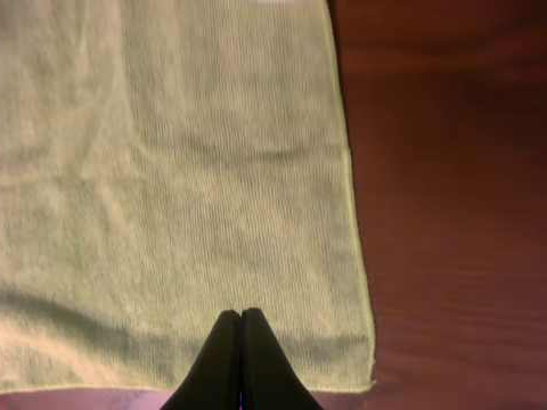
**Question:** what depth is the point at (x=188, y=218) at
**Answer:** 23.4 centimeters

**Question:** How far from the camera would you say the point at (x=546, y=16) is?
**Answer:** 21.8 centimeters

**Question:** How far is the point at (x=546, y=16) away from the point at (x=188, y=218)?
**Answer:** 23.3 centimeters

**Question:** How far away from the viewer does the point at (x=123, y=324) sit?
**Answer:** 24.1 centimeters

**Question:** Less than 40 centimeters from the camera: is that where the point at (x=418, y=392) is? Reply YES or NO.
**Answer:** YES

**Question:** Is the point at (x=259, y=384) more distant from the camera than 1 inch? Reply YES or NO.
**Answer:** YES

